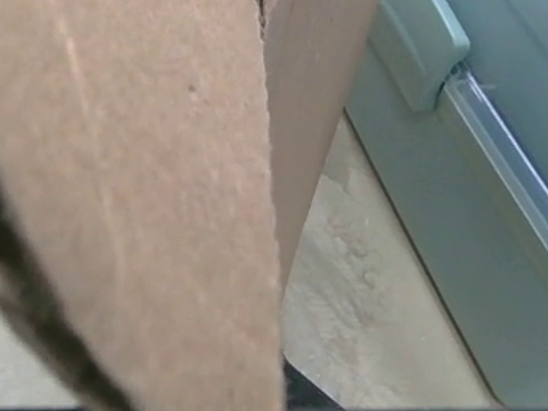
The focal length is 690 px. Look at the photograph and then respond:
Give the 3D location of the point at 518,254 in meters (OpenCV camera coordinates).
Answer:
(0.122, 0.024, 0.353)

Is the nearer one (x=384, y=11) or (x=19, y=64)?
(x=19, y=64)

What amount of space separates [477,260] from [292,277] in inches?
4.08

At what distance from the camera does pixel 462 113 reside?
0.368 m

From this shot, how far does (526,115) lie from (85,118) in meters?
0.336

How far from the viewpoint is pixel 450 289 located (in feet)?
1.358

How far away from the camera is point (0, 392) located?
0.319 meters

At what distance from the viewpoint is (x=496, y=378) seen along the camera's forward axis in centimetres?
39.0

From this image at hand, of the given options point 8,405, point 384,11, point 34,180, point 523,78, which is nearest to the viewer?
point 34,180

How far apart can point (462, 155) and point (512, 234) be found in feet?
0.169

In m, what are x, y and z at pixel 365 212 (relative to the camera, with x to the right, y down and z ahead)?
(0.059, 0.004, 0.453)

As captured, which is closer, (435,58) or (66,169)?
(66,169)

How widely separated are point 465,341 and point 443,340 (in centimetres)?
1.2

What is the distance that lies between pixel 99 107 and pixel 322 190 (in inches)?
15.59

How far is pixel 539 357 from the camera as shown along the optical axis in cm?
35.5

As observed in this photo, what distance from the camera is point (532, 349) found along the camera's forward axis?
359 millimetres

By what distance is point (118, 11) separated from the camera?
0.066 m

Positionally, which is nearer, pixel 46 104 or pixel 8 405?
pixel 46 104

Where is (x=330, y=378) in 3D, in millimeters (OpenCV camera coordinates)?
(30, 93, 377)

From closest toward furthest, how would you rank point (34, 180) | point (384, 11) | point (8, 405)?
point (34, 180), point (8, 405), point (384, 11)

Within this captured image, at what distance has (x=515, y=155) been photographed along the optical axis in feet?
1.150

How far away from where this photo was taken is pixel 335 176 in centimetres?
46.3
